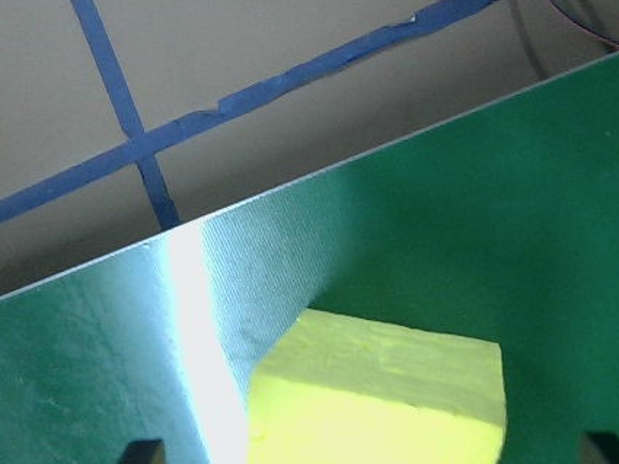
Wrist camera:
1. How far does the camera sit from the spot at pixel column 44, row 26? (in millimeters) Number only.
301
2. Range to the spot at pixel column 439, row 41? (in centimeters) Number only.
26.1
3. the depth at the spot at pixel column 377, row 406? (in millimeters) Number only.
167
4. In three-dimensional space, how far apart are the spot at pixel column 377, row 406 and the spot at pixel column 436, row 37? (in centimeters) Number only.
15.6
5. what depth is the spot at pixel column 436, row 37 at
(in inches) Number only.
10.3
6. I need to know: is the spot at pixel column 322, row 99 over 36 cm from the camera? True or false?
false
